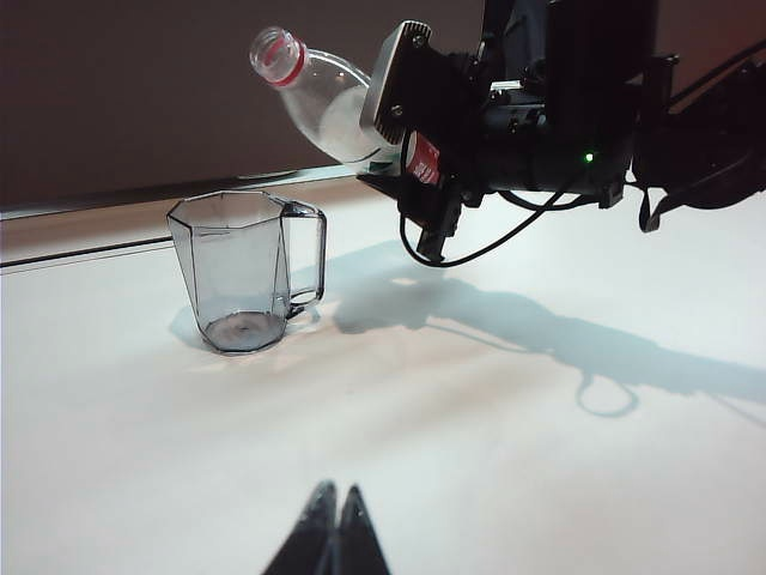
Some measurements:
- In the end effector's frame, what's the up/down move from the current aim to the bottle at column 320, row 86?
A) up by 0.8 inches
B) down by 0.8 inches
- A
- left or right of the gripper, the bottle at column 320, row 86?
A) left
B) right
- A
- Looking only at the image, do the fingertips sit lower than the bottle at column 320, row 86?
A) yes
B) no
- A
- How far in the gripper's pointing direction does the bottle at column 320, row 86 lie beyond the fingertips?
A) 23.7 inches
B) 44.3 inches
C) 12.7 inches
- C
